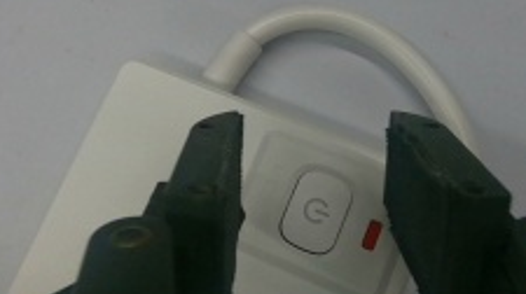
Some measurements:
<question>Report the vector from the camera to the white power strip as three numbers in mm, with axes x right, y down, z forward.</question>
<answer>(11, 33, 114)</answer>
<question>What is the position of the square power button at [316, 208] in mm, measured from the camera along the axes x right, y down, z forward?</question>
<answer>(11, 20, 116)</answer>
<question>In the camera's frame, with x right, y down, z forward, what is the (x, y, z) position of the small red indicator light in mm?</question>
<answer>(23, 25, 114)</answer>
